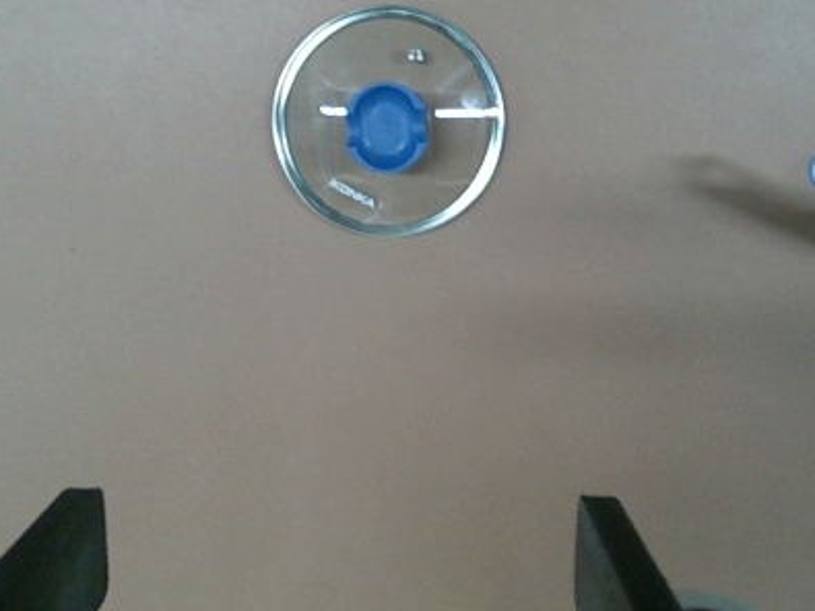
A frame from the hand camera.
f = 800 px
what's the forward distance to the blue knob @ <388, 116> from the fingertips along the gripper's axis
roughly 397 millimeters
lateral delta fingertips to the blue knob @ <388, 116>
right 7 millimeters
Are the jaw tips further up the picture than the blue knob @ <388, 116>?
no
